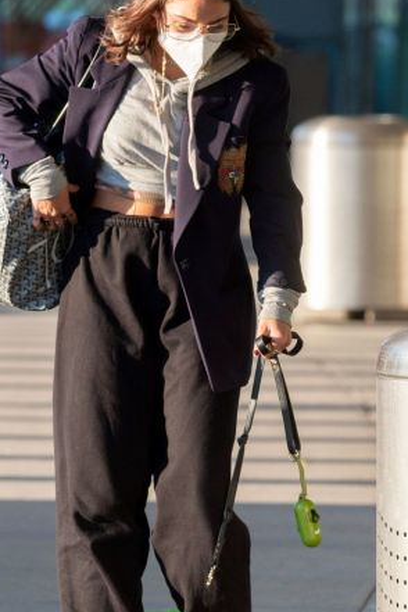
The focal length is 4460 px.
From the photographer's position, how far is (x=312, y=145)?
26.7m

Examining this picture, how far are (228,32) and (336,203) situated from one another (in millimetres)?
16319

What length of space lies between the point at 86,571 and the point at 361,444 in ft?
28.8

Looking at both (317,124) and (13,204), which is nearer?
(13,204)

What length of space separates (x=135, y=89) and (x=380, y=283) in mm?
16587

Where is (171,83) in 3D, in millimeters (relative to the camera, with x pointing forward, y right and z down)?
(10054, -74, -501)

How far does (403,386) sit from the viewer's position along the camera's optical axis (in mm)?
9341

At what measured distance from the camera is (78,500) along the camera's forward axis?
33.2 ft

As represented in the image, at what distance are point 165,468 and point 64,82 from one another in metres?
0.92

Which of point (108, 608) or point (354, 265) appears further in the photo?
point (354, 265)

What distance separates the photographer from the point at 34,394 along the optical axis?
21.5 meters

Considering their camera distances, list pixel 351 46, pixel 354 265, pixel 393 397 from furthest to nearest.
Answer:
pixel 351 46
pixel 354 265
pixel 393 397

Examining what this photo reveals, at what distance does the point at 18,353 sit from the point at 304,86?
35890 millimetres

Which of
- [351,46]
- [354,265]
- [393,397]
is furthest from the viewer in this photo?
[351,46]

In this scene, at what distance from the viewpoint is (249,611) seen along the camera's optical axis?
10.4 meters

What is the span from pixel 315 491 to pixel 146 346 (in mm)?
6776

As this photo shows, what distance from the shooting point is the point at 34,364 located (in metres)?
23.5

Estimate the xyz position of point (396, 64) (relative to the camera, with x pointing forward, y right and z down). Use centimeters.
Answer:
(6303, 272, -341)

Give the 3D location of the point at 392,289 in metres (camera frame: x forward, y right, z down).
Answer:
(26.69, 1.13, -0.10)

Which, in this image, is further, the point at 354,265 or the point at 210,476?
the point at 354,265

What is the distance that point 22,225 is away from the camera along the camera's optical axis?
10200 mm

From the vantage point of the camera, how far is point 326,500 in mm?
16475

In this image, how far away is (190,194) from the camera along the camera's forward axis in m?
9.86
